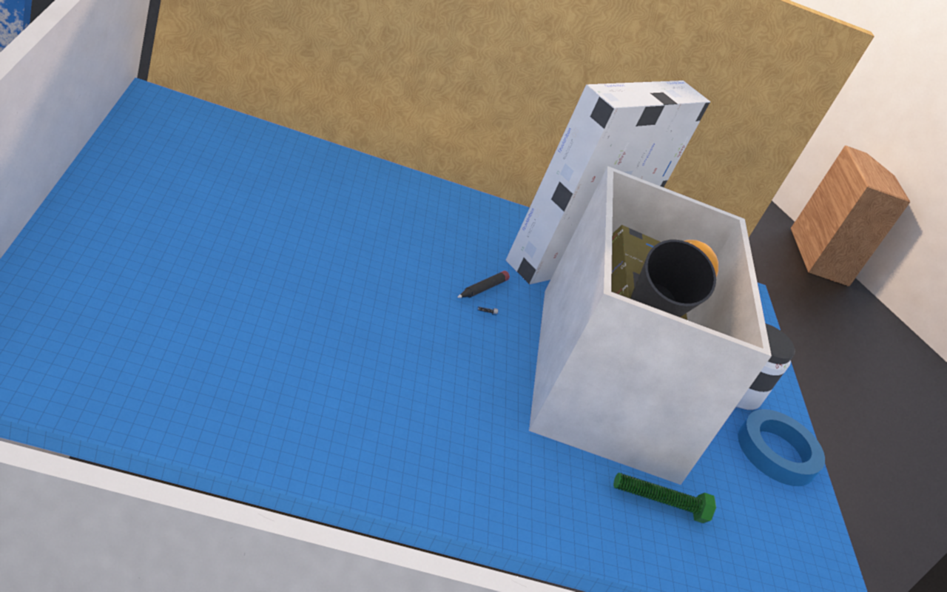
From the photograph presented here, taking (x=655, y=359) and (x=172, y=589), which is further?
(x=655, y=359)

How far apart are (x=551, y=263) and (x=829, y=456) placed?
1.742 m

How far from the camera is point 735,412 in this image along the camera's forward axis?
1.386 m

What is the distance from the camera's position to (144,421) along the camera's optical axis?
40.17 inches

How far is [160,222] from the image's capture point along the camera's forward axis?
127.4cm

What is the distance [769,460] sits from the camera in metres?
1.292

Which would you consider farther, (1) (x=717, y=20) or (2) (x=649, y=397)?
(1) (x=717, y=20)

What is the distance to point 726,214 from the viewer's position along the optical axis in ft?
4.402

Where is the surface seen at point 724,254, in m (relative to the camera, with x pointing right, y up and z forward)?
(0.338, 0.055, 1.350)

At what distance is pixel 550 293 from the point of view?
1.408 m

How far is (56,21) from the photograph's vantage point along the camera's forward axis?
107.1 centimetres

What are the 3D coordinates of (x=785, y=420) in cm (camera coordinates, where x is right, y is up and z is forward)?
(42.5, -17.0, 136.9)

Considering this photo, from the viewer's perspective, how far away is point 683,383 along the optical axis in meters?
1.141

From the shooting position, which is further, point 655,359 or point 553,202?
point 553,202

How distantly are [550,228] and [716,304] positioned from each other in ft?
0.829

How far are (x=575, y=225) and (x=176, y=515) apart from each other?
0.776m

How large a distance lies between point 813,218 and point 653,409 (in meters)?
2.854
